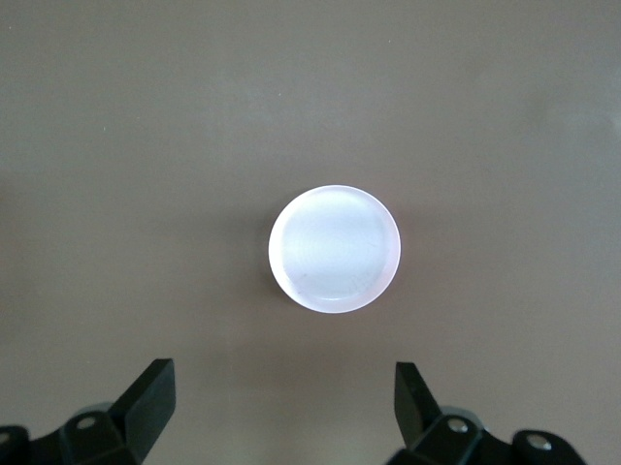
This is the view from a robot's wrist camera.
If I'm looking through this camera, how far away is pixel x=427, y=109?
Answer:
It's about 20.2 inches away.
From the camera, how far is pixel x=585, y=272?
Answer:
Roughly 22.2 inches from the viewpoint.
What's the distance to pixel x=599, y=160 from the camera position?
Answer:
Maybe 20.9 inches.
